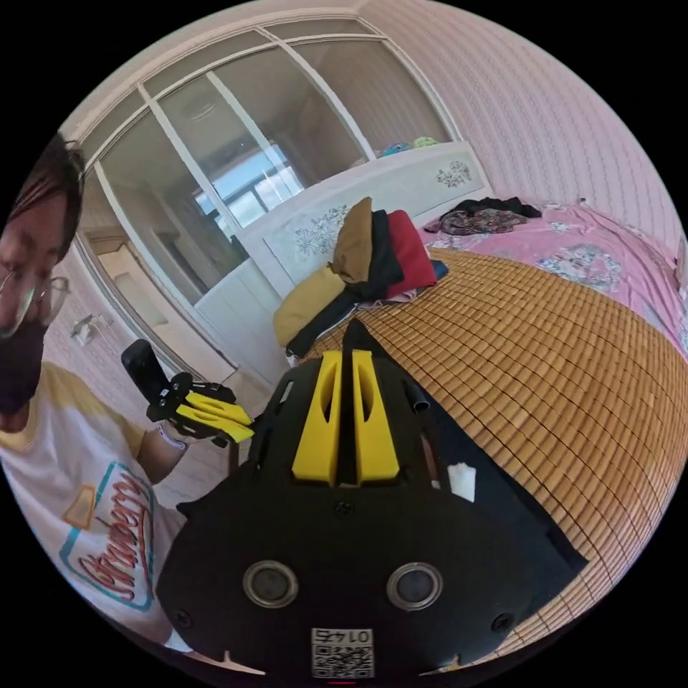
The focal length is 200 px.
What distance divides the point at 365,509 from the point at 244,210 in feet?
4.249

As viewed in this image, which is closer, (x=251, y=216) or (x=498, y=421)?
(x=498, y=421)

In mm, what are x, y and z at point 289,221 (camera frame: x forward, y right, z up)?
(884, -283, 651)

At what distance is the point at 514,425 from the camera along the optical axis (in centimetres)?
26.2

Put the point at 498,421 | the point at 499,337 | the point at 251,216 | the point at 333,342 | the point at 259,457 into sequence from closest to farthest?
1. the point at 259,457
2. the point at 498,421
3. the point at 499,337
4. the point at 333,342
5. the point at 251,216

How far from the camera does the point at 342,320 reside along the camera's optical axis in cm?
76.7

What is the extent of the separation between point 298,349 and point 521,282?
2.563 feet

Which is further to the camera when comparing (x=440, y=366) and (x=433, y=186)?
(x=433, y=186)

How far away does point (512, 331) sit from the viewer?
0.380m

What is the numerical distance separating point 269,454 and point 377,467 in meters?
0.037

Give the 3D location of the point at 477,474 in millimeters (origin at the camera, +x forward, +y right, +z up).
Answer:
(238, 205, -192)

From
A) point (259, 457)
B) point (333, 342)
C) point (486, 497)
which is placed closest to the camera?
point (259, 457)

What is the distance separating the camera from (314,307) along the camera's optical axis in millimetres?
690

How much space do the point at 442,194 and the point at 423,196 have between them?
164mm

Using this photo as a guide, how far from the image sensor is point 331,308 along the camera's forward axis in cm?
69.6

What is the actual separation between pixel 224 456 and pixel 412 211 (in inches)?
81.62

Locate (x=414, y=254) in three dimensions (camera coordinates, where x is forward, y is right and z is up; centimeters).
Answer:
(59.6, 22.7, 31.2)

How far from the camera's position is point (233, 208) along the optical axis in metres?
0.854

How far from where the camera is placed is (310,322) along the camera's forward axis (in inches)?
27.70

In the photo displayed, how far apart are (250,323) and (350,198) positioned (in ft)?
3.159

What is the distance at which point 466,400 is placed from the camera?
0.342 metres

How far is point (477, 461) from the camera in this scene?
252 mm

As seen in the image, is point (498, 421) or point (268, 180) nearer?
point (498, 421)
